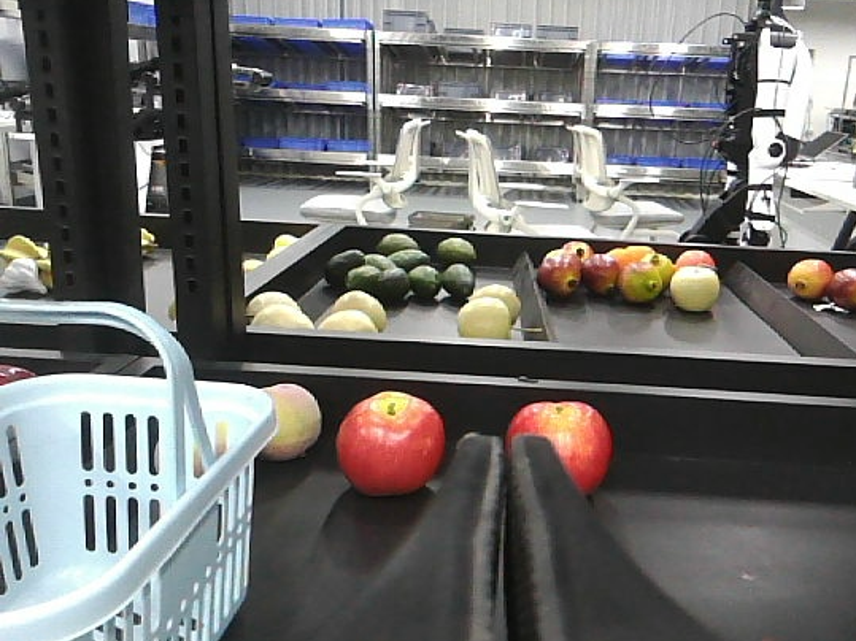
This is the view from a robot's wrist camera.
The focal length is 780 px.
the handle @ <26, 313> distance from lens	399 millimeters.
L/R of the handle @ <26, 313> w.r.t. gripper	Left.
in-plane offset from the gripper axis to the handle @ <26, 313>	Left: 237 millimeters, down: 79 millimeters.
